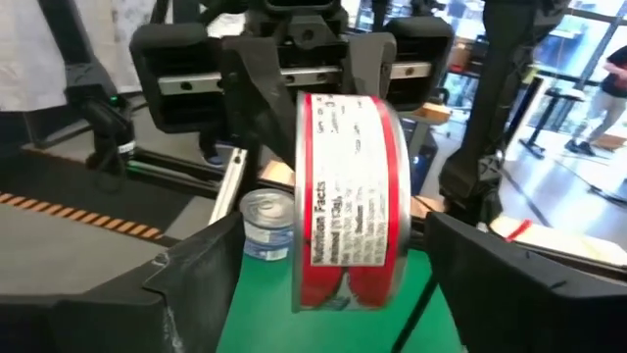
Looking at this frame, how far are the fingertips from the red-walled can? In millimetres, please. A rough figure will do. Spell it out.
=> sixteen millimetres
